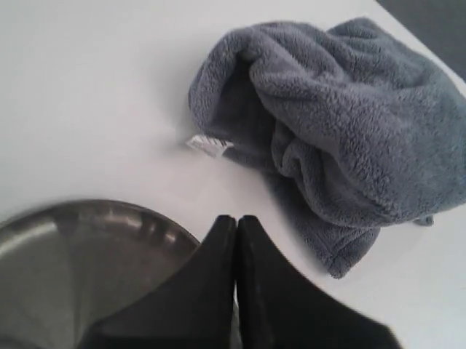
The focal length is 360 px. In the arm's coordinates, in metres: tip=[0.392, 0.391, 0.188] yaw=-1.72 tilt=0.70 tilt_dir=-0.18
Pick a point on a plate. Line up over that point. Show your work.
Plate: pixel (65, 255)
Spot straight below the gripper: (221, 277)
Gap right in the image ≈ -0.134 m
Gap up in the image ≈ 0.016 m
Image right, in the arm's axes = (cos(yaw), sin(yaw)) = (cos(-1.72), sin(-1.72)) = (-0.149, -0.989)
Image up, in the arm's axes = (-sin(yaw), cos(yaw)) = (0.989, -0.149)
Move = gap right × image right + gap up × image up = -0.134 × (-0.149, -0.989) + 0.016 × (0.989, -0.149) = (0.036, 0.130) m
Target = tip + move = (0.392, 0.391) + (0.036, 0.130) = (0.428, 0.521) m
Length of the move = √(0.036² + 0.130²) = 0.135 m
Lined up before the move (within 0.02 m)? 0.135 ≥ 0.02, so no
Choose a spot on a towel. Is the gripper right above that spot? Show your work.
Towel: pixel (350, 124)
Spot straight below the gripper: (221, 277)
Gap right in the image ≈ 0.081 m
Gap up in the image ≈ 0.095 m
Image right, in the arm's axes = (cos(yaw), sin(yaw)) = (cos(-1.72), sin(-1.72)) = (-0.149, -0.989)
Image up, in the arm's axes = (-sin(yaw), cos(yaw)) = (0.989, -0.149)
Move = gap right × image right + gap up × image up = 0.081 × (-0.149, -0.989) + 0.095 × (0.989, -0.149) = (0.082, -0.094) m
Target = tip + move = (0.392, 0.391) + (0.082, -0.094) = (0.474, 0.297) m
Length of the move = √(0.082² + (-0.094)²) = 0.125 m
Lined up (within 0.02 m)? 0.125 ≥ 0.02, so no
